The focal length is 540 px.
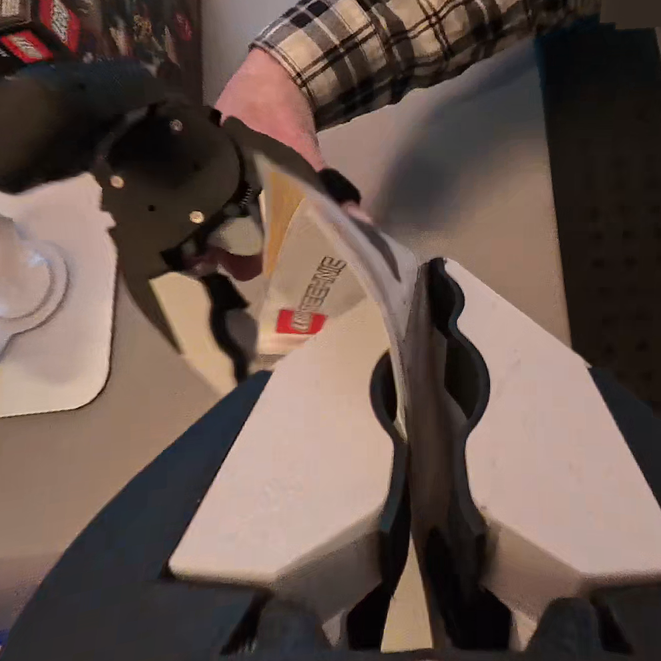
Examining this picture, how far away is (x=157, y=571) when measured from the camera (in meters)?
0.069

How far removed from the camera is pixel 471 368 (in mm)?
96

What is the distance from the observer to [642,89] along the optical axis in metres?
0.395

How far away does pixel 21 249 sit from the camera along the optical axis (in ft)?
1.798

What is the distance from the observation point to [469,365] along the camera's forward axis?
97mm

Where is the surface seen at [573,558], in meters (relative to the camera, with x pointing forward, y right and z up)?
(0.060, 0.030, -0.027)

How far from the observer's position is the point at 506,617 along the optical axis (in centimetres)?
29.9

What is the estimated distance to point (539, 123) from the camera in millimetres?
437

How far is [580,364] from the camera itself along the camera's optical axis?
3.52 inches

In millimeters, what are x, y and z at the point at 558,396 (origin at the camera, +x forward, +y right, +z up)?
(84, 38, -11)

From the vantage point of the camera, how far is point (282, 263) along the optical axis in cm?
17.4

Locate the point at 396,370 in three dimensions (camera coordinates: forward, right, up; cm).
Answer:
(9.6, 1.3, -0.7)
